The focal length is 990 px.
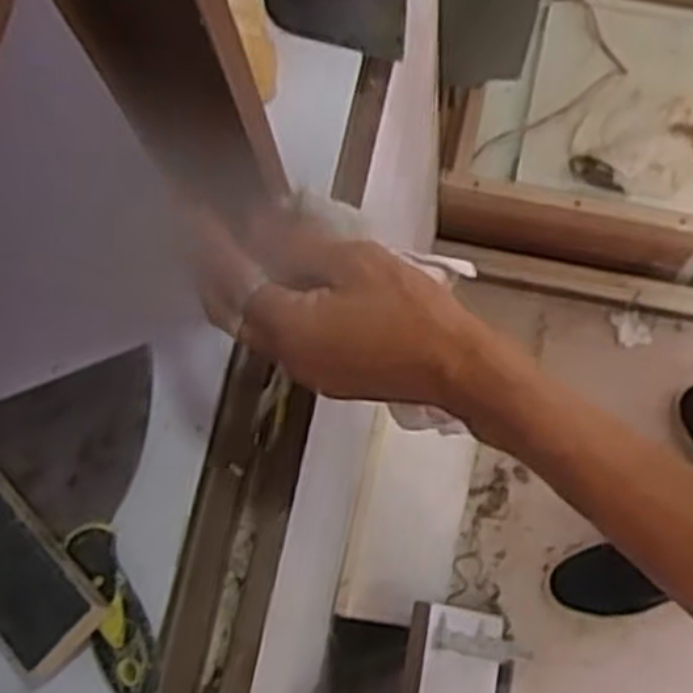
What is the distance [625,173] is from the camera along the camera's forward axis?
1.271 metres

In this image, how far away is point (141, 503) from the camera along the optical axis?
606 millimetres

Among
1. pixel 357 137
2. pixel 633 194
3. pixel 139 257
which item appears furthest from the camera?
pixel 633 194

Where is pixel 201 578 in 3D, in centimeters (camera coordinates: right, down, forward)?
(-9.1, 14.6, 61.8)

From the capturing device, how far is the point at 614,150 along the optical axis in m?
1.282

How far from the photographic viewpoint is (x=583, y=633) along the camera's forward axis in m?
1.292

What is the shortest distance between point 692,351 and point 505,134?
0.396m

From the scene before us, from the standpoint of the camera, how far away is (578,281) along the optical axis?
1350 millimetres

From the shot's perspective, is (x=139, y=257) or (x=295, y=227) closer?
(x=295, y=227)

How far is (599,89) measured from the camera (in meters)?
1.311

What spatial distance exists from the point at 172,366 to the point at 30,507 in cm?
12.1

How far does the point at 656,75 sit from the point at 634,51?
0.148ft

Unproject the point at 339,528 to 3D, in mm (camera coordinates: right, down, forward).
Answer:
(-7, 170, 913)

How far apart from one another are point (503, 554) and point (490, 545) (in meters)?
0.022

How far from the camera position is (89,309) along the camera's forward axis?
65.0 centimetres

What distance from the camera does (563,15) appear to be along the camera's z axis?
1340mm

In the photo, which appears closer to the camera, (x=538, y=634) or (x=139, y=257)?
(x=139, y=257)

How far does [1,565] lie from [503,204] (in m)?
0.888

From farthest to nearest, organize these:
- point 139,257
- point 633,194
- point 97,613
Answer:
point 633,194 > point 139,257 > point 97,613

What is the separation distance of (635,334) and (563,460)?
1.002 m

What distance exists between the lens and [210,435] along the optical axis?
24.52 inches

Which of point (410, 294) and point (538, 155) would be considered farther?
point (538, 155)

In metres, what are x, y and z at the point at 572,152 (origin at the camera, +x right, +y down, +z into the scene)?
(0.295, -0.251, 1.287)
